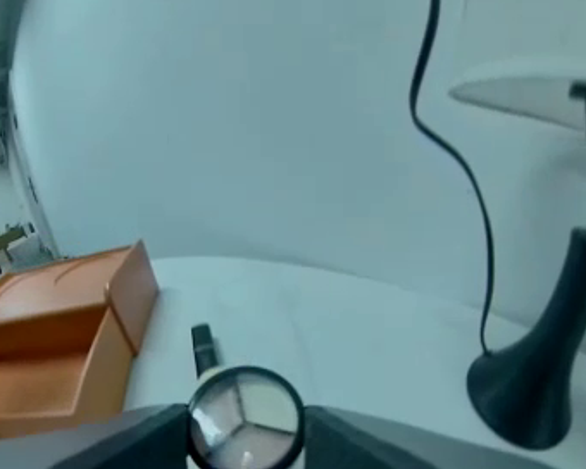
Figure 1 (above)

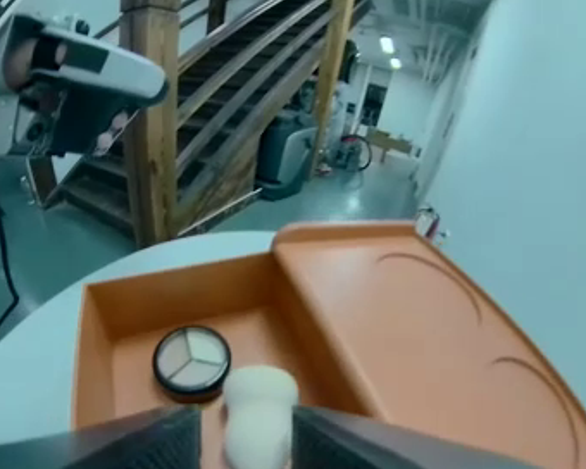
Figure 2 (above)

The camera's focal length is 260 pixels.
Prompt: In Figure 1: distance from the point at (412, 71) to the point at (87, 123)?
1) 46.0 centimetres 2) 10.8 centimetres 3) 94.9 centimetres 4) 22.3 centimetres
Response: 3

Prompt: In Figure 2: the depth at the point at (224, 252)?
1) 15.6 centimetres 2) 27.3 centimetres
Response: 2

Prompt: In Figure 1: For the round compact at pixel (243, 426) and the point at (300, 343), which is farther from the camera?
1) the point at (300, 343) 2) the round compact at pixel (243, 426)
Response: 1

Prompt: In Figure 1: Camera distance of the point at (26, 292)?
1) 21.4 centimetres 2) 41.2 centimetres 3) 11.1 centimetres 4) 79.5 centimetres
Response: 1

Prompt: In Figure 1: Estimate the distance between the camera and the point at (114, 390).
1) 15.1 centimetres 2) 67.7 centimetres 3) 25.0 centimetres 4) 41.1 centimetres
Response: 1

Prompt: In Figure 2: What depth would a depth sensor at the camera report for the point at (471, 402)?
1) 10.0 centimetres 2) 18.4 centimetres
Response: 1

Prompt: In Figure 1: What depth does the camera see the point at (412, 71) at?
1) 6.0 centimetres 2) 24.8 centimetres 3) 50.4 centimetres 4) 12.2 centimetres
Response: 2

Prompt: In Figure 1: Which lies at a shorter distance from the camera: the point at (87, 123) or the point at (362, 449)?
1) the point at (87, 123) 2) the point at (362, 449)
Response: 2

